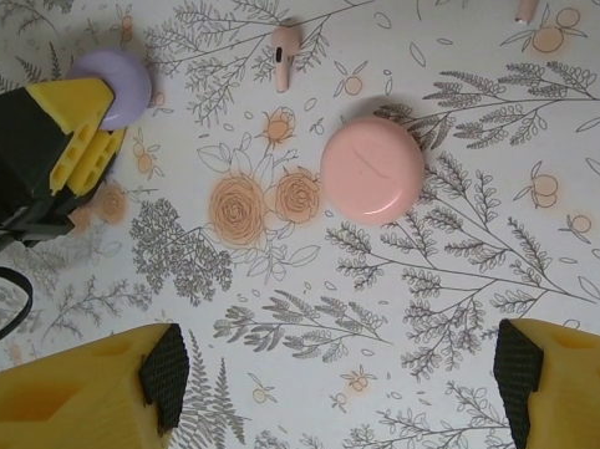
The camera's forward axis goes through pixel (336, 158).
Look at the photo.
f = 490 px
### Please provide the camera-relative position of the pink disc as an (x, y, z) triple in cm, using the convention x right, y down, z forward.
(1.5, 0.5, 21.4)

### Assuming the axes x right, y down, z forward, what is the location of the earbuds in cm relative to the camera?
(-2.5, -5.2, 24.8)

